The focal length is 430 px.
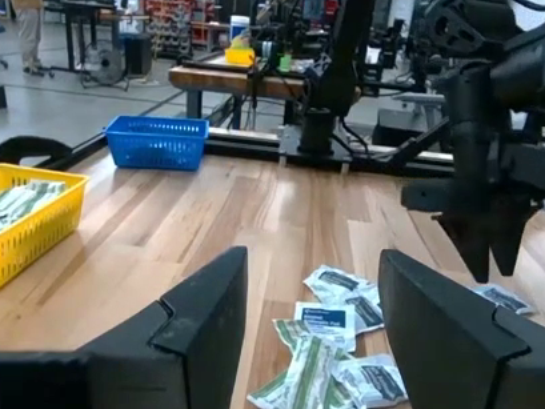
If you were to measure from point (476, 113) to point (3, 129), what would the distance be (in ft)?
11.513

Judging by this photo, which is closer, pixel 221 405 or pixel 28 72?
pixel 221 405

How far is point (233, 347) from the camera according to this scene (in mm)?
85

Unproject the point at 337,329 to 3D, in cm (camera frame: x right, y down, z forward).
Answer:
(5.5, 10.4, 36.0)

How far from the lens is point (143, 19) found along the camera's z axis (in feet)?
12.832

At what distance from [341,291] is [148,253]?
203 millimetres

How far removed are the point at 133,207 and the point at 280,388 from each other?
337mm

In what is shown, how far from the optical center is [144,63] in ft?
13.308

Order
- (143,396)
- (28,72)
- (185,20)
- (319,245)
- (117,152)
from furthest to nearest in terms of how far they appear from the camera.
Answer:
(28,72) > (185,20) > (117,152) > (319,245) > (143,396)

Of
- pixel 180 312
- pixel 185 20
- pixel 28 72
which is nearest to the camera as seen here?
pixel 180 312

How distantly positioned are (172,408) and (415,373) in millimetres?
53

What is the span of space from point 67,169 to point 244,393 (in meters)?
0.483

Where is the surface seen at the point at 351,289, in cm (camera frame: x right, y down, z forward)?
(7.6, 8.2, 41.6)

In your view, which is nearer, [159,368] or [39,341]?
[159,368]

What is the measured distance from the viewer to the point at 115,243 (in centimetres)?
46.7

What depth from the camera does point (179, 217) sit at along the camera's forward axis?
0.538 m

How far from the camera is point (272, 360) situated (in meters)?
0.328

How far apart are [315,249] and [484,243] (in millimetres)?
175

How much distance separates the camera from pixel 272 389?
0.300m

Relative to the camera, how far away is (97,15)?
13.277ft

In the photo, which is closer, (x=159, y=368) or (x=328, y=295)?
(x=159, y=368)

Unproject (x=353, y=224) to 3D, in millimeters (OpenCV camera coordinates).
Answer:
(105, 26, 556)

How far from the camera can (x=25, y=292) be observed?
378 millimetres
